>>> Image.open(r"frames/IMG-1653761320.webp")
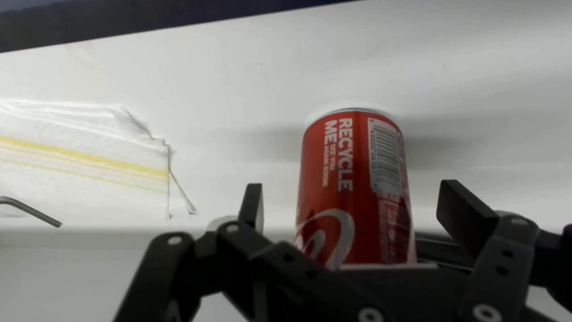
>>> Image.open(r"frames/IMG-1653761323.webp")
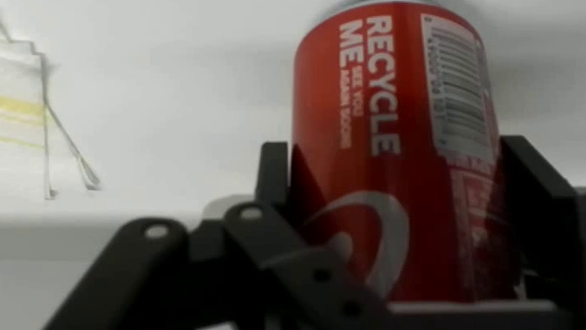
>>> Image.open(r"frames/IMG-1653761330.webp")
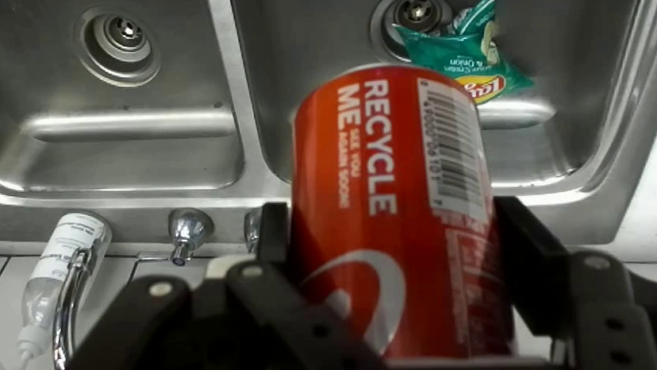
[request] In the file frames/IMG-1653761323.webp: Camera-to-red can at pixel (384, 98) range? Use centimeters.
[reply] 14.4
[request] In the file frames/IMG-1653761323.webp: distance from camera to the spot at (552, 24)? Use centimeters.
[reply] 17.6
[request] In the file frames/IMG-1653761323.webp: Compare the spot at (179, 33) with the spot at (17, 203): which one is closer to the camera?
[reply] spot at (179, 33)
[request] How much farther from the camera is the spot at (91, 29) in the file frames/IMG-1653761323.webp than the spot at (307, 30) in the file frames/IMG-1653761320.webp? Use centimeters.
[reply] 6.0
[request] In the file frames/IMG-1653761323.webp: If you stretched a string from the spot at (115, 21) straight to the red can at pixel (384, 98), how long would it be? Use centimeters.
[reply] 9.5
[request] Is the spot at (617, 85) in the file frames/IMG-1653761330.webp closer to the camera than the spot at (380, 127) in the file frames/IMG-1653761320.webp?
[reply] no
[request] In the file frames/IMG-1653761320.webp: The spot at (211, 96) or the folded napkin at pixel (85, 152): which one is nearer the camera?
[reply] spot at (211, 96)
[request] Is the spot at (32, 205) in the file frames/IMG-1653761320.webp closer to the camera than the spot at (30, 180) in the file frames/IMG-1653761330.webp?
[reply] yes
